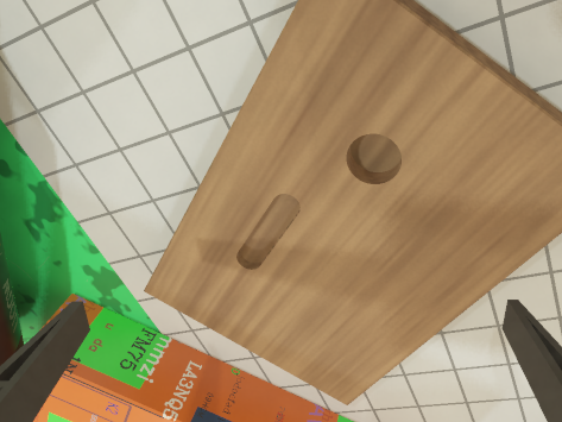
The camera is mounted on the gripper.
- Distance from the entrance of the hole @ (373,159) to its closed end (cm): 0.7
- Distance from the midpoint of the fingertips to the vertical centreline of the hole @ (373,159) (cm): 3.2
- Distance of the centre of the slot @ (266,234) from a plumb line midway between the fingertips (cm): 1.6
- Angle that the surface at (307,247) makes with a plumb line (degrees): 90
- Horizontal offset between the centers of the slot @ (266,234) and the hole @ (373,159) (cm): 4.1
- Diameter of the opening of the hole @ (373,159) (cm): 1.4
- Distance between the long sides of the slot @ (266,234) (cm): 0.8
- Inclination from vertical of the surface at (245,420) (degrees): 0
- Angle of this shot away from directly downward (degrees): 36
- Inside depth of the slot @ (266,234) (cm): 0.3
